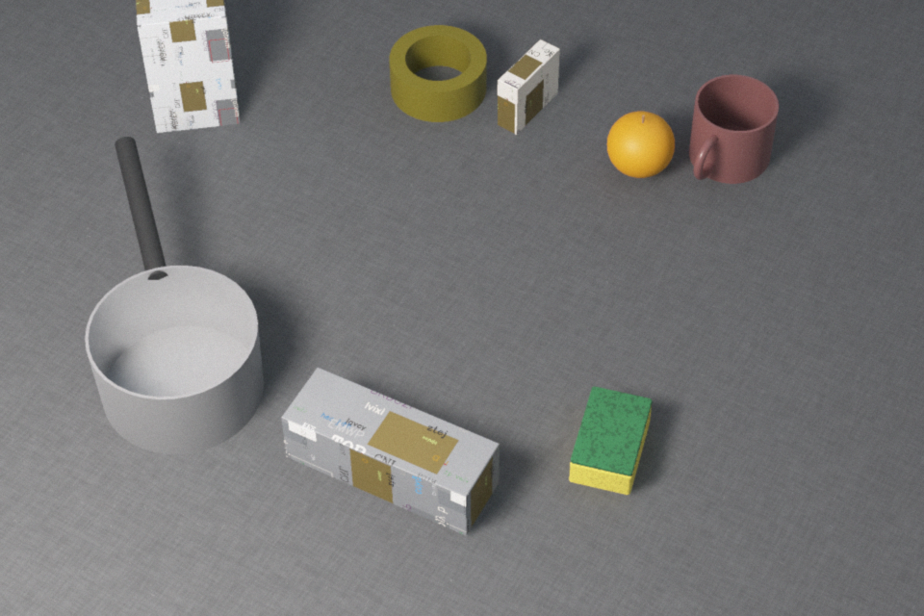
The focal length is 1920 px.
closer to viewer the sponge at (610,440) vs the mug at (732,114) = the sponge
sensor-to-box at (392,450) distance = 1.83 m
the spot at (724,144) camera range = 2.10 m
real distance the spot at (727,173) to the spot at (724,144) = 0.04 m
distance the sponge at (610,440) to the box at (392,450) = 0.22 m
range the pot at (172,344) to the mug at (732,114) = 0.69 m
